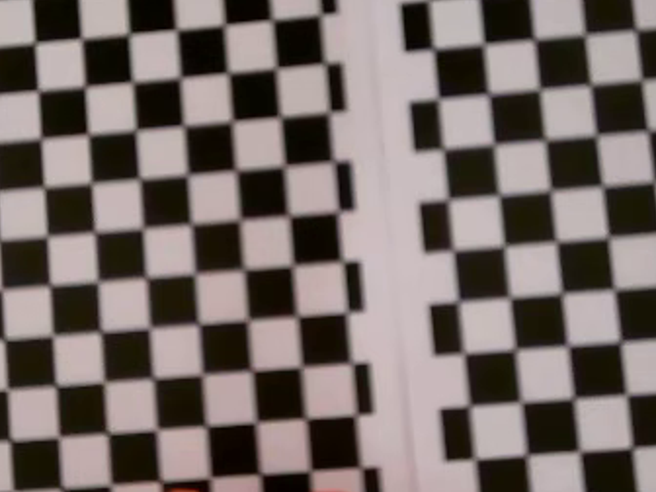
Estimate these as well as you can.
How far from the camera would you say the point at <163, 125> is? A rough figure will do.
8 cm.
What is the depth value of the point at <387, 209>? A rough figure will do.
8 cm.
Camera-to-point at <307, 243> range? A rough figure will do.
8 cm.
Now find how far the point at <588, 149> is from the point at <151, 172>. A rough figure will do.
5 cm.
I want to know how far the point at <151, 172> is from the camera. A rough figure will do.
8 cm.
